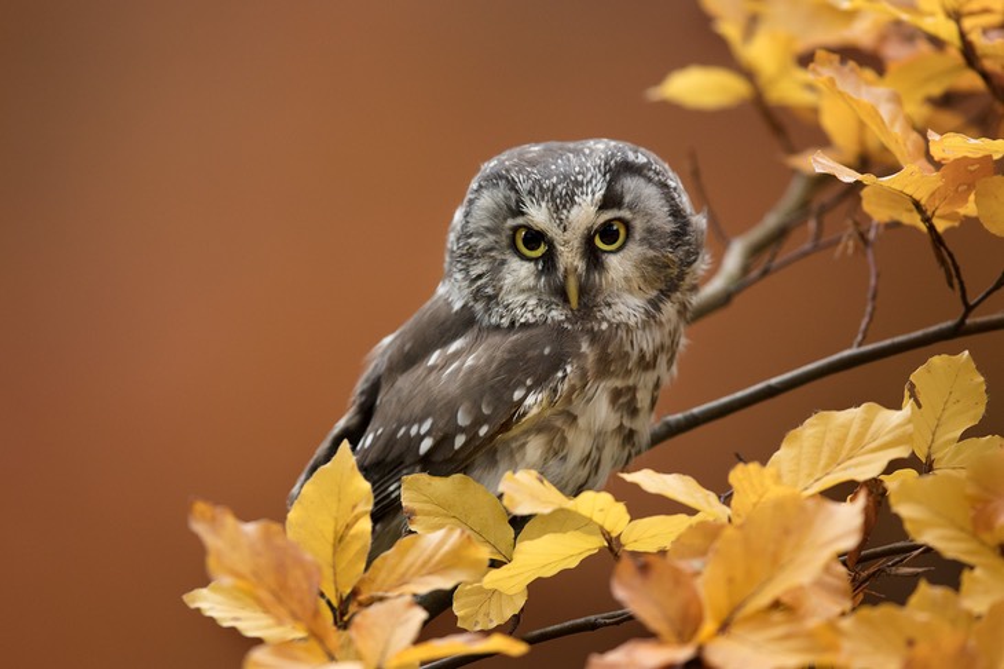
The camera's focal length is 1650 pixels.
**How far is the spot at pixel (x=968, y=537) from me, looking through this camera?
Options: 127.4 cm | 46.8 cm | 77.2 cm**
46.8 cm

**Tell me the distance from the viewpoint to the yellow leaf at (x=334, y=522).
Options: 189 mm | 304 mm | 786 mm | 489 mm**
489 mm

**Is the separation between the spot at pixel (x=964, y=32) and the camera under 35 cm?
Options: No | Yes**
No

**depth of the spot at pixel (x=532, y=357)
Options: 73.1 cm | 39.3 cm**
73.1 cm

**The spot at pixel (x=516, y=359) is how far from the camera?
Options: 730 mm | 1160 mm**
730 mm

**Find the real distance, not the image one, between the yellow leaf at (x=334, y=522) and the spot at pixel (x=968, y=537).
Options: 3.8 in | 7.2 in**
7.2 in

